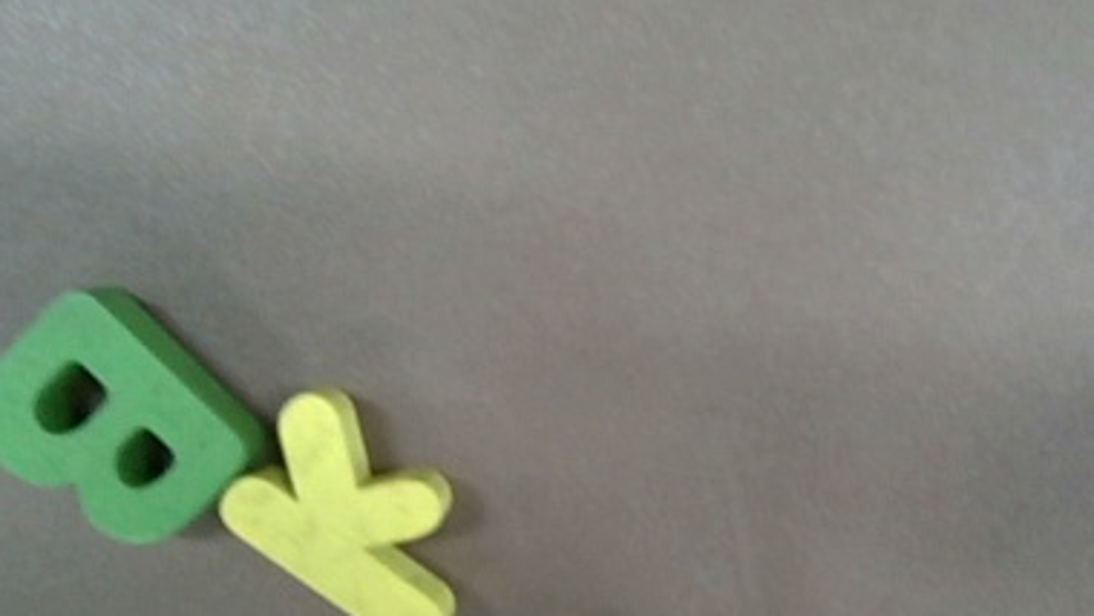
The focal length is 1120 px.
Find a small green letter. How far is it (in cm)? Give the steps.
Pixel: (99, 404)
Edges: (21, 335), (200, 514)
Apparent size = √((200 - 21)² + (514 - 335)²) = 253 px
True size ≈ 3.2 cm
Depth = focal length × true size / apparent size = 1120 × 3.2 / 253 = 14.2 cm
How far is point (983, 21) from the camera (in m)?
0.14
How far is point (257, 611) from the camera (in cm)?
15.4
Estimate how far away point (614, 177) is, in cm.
14.7
